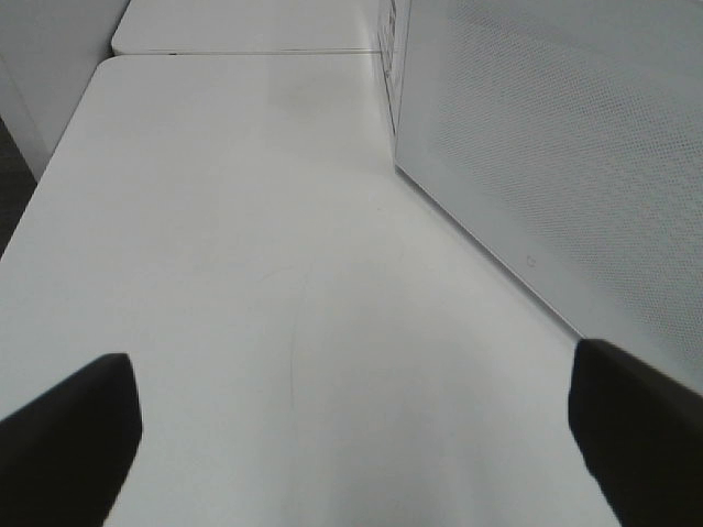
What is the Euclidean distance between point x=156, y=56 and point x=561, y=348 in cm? 57.5 centimeters
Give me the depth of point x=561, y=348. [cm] 40.4 centimeters
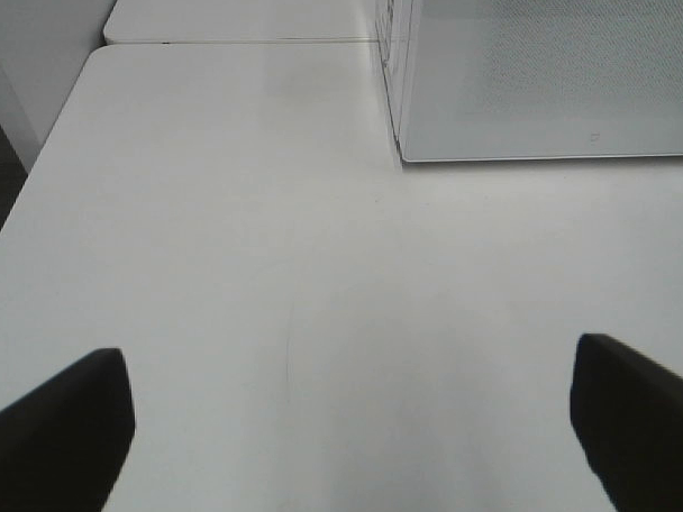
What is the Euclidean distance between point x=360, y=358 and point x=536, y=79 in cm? 26.8 centimeters
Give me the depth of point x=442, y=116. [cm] 46.9 centimeters
